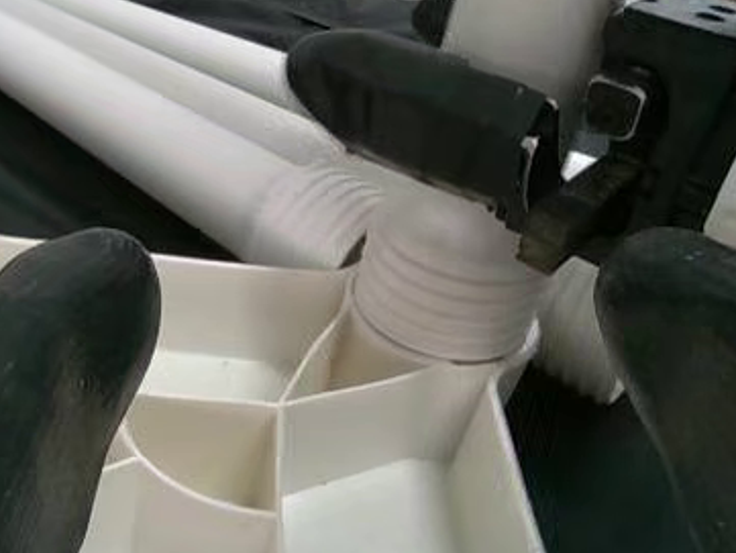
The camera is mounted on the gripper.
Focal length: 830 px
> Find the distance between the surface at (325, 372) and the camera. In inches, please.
9.0 inches
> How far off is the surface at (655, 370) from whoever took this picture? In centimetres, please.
8.9 centimetres
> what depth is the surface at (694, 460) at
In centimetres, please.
8.3 centimetres
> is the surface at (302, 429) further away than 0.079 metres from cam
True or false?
true
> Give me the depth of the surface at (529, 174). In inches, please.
6.9 inches
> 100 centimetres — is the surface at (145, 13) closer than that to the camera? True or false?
true
